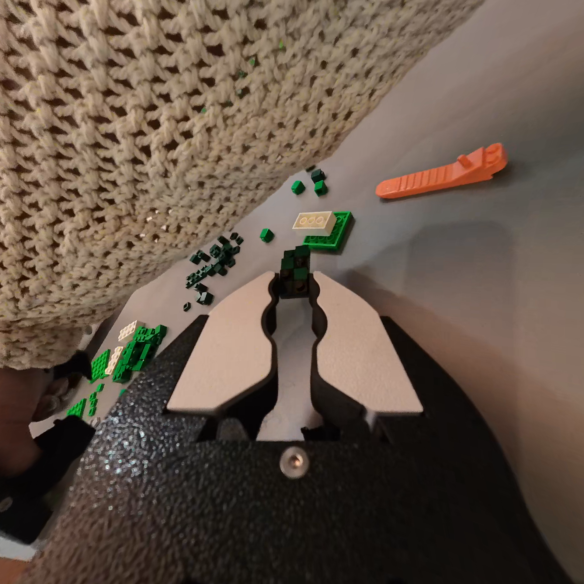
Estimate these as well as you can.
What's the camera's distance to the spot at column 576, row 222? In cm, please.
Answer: approx. 11.3 cm
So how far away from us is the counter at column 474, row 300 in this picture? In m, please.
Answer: approx. 0.122 m
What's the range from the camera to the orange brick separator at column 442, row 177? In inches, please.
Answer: approx. 6.2 in
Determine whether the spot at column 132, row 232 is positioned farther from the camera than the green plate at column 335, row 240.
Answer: no
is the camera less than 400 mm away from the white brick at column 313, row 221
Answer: yes
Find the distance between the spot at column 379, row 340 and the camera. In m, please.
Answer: approx. 0.084 m
